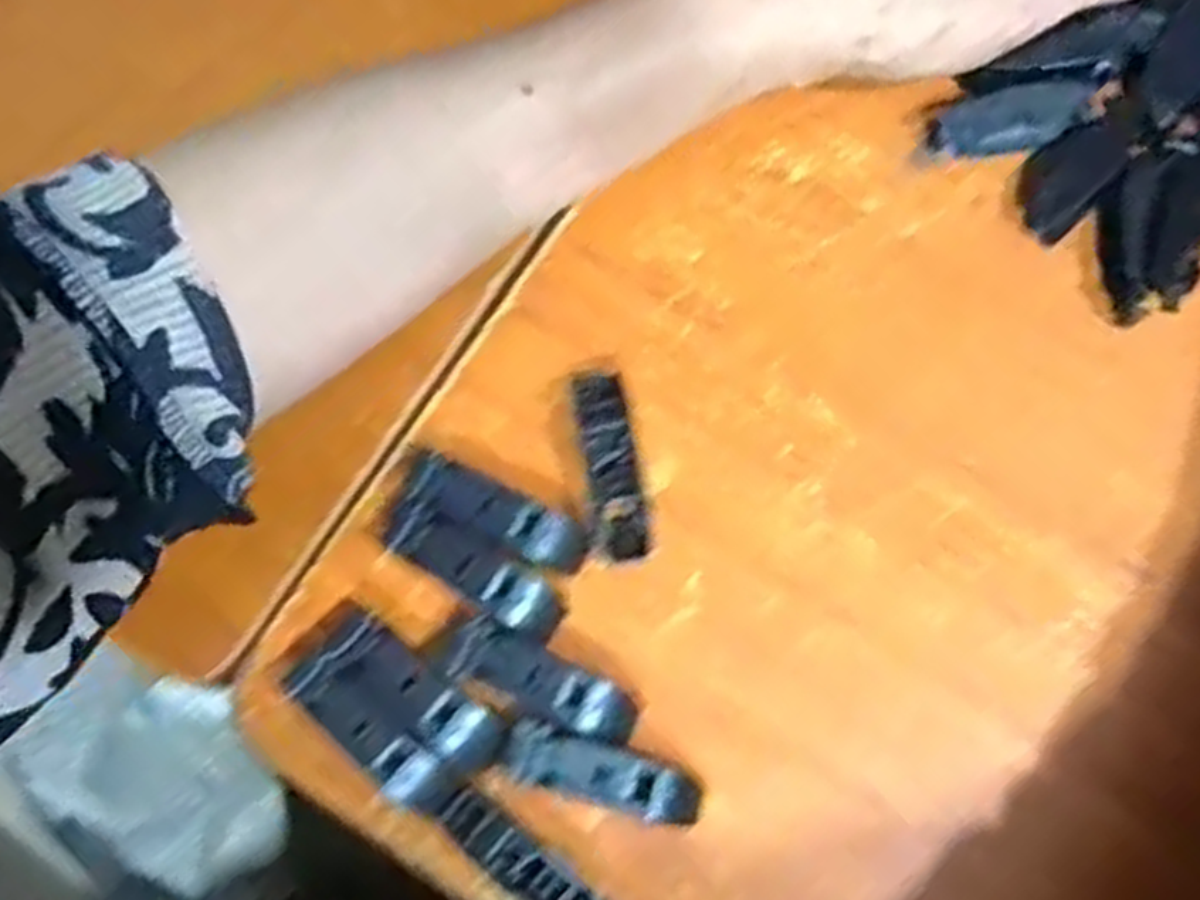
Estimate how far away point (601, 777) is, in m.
0.299
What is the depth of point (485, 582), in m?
0.316
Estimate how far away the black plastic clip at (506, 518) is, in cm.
32.7
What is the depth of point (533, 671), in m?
0.308
